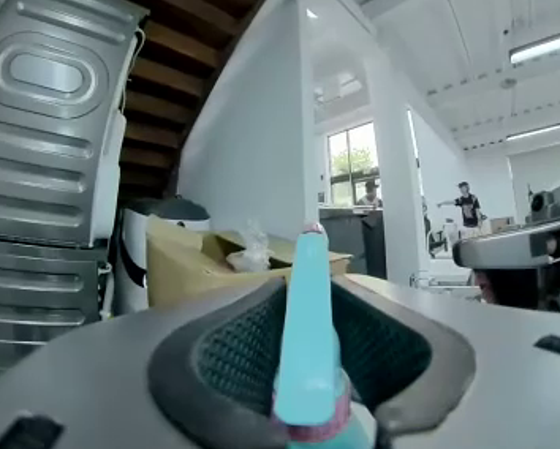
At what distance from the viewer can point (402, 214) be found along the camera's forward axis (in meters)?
1.598

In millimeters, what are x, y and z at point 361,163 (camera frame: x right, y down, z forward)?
(1682, -1215, 4618)

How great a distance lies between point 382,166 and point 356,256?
0.717 metres

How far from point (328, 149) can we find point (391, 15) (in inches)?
145.52

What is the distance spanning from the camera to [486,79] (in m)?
2.053

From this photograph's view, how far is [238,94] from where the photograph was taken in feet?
5.370

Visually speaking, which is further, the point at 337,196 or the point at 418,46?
the point at 337,196

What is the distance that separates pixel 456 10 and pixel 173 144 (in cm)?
287.8

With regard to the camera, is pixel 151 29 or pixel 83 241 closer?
pixel 83 241

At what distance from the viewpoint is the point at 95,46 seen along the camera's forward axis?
529 millimetres

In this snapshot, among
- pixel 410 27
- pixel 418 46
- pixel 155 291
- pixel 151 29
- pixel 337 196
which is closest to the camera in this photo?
pixel 155 291

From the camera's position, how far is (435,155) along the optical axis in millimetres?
5782

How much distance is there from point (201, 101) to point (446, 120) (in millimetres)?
4265

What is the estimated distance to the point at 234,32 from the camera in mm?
1359

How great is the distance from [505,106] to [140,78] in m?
5.263

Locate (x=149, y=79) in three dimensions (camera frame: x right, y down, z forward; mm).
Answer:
(-986, -1001, 1423)

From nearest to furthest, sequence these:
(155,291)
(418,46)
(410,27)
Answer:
(155,291) < (410,27) < (418,46)

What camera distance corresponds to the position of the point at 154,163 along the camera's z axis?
2.147 m

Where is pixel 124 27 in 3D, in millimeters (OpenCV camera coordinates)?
(-568, -641, 571)

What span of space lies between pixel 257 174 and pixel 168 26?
1.255 meters

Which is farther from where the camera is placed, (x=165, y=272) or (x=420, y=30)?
(x=420, y=30)

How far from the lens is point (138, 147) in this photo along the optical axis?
204.1 centimetres

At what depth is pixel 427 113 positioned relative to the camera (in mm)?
2725
